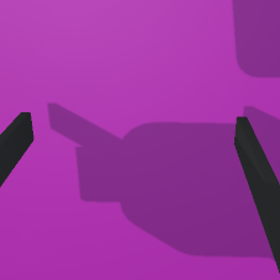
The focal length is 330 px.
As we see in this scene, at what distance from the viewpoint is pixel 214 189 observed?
138 mm

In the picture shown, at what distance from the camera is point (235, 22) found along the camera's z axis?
0.334 feet

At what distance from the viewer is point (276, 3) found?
3.83 inches

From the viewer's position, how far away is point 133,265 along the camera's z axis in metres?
0.163

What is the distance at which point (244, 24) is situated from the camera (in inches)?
4.00

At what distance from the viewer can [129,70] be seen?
11.3 centimetres
